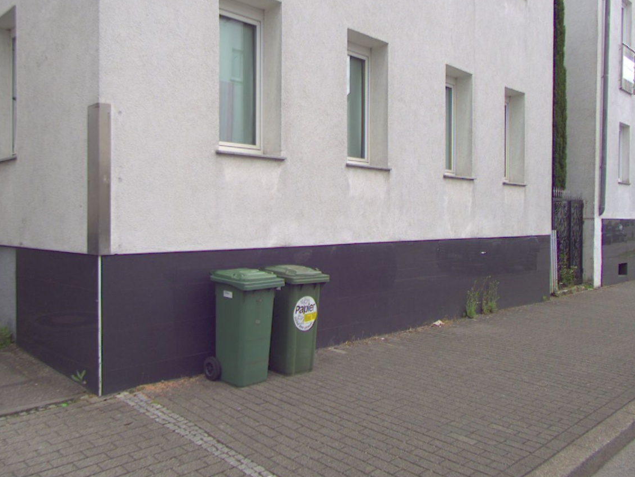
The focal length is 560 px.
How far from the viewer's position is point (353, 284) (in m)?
6.45

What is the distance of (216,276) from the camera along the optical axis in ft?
15.4

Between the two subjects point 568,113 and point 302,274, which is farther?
point 568,113

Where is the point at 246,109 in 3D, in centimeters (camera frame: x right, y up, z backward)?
(-72, 125, -558)

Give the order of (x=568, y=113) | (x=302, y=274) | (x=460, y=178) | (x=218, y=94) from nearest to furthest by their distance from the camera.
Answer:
(x=302, y=274) → (x=218, y=94) → (x=460, y=178) → (x=568, y=113)

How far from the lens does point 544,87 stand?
1023 centimetres

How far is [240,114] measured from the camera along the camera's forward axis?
554 cm

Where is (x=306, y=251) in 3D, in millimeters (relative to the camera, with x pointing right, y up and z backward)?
(-123, -127, -5840)

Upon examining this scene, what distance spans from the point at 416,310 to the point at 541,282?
391 centimetres

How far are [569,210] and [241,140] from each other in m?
8.91

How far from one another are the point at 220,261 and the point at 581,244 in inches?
395

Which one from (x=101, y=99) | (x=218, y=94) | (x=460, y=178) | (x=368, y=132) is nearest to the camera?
(x=101, y=99)

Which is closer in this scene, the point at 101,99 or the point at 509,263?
the point at 101,99

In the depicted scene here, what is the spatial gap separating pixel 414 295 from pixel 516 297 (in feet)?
9.77

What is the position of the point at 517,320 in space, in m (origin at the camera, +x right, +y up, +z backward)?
(2.75, -1.09, -8.18)

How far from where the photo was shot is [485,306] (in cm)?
880

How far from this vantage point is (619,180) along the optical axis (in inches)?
544

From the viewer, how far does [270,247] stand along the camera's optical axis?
17.8ft

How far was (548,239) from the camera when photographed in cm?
1054

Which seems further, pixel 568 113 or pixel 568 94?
pixel 568 94

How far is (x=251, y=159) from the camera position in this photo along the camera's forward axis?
5272 millimetres

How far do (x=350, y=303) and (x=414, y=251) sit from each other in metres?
1.40

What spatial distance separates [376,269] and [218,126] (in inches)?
104
